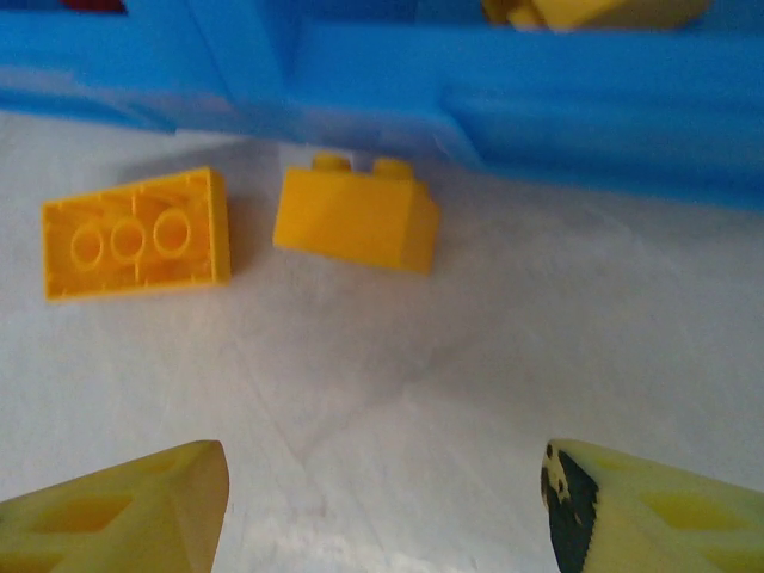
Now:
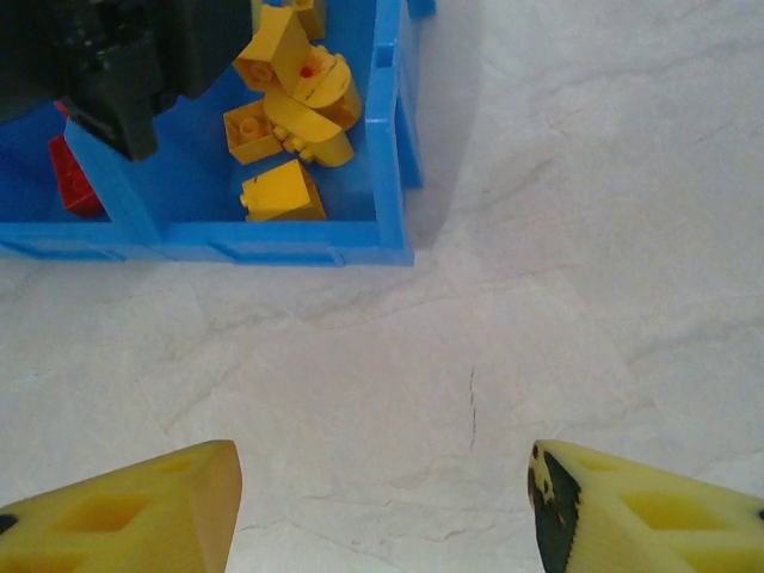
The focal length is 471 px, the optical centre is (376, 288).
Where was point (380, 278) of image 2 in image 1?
out of view
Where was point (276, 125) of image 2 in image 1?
out of view
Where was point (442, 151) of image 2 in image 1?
out of view
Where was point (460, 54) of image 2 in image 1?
out of view
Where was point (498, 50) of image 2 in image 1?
out of view
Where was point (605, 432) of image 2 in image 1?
out of view
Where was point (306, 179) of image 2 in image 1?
out of view
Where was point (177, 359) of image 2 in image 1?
[317, 309]
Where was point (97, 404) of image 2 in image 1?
[160, 378]
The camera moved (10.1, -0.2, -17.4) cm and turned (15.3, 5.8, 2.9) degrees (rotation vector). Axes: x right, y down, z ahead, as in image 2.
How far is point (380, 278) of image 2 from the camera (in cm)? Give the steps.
Same point in image 1: out of view, so can't triangulate
Depth ≈ 29.2 cm
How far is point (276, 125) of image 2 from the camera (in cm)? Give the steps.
Same point in image 1: out of view, so can't triangulate
Depth ≈ 30.0 cm
